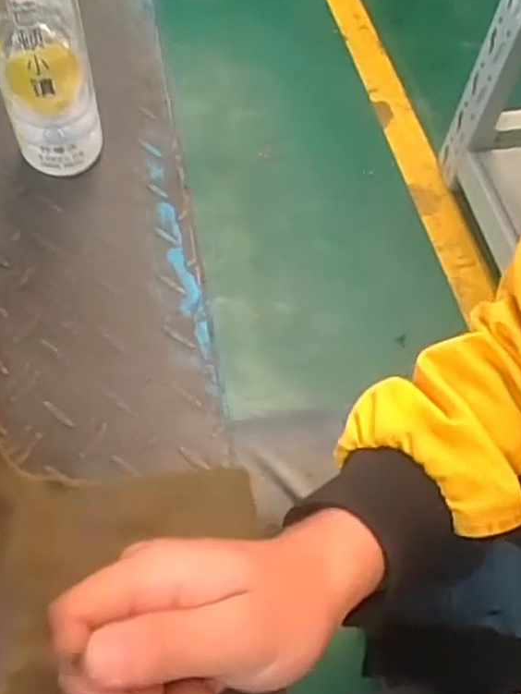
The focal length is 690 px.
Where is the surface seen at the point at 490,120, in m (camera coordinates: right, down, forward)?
(0.427, -0.422, 1.299)

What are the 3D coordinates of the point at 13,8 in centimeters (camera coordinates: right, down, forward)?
(-13.9, -19.0, 37.1)

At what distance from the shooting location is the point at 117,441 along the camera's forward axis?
400 mm

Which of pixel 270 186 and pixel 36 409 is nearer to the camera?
pixel 36 409

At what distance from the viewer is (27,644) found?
292mm

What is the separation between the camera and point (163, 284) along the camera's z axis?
452 millimetres

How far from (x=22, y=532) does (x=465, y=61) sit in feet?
5.235

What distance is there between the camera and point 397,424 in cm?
36.4

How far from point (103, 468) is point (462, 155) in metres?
1.141

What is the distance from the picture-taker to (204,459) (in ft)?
1.304

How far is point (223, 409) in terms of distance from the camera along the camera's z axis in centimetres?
41.2

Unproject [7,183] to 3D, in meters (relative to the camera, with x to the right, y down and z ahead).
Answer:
(-0.186, -0.120, 0.493)

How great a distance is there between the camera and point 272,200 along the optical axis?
1.334 metres

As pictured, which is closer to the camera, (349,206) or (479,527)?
(479,527)

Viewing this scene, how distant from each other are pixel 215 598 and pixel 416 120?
1.400 m

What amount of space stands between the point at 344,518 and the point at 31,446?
0.181m

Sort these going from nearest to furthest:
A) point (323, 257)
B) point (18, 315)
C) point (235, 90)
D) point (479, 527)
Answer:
point (479, 527), point (18, 315), point (323, 257), point (235, 90)

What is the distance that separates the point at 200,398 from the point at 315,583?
0.154 m

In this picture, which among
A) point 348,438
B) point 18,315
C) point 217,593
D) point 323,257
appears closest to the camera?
point 217,593

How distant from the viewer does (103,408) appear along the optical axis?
0.409 metres

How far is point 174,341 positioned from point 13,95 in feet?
0.618

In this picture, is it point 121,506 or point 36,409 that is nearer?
point 121,506

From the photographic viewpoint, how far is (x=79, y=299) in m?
0.443
